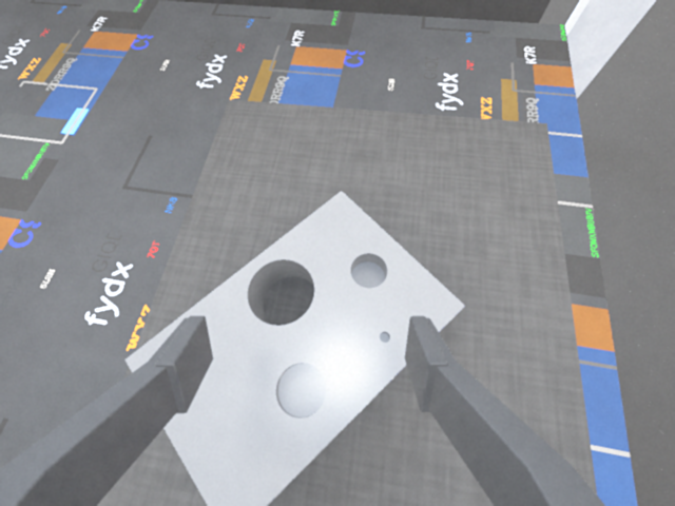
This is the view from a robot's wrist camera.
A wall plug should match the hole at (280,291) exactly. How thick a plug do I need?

4.6 cm.

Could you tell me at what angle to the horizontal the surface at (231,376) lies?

0 degrees.

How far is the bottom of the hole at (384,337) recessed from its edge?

0.6 cm.

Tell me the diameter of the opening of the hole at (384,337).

0.7 cm.

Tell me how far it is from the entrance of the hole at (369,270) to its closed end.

1.8 cm.

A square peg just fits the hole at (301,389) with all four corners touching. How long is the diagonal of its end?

3.1 cm.

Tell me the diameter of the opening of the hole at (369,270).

2.5 cm.

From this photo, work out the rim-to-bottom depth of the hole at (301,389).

0.6 cm.

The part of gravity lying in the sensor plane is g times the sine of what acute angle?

22 degrees.

